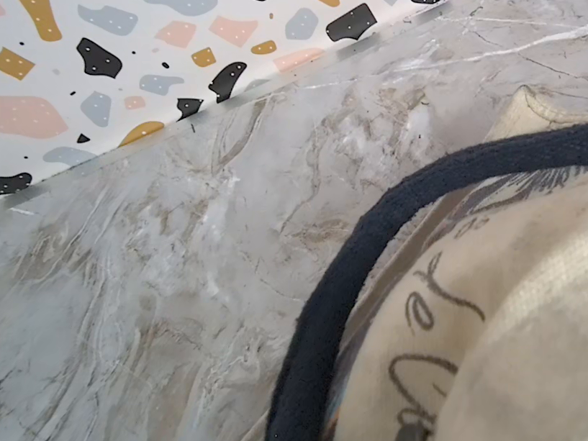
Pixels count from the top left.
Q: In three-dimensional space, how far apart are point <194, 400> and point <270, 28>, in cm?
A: 34 cm
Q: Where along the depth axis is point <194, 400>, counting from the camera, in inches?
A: 16 in
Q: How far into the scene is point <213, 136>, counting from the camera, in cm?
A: 53 cm
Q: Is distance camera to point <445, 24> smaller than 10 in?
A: No
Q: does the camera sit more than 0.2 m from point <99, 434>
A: Yes
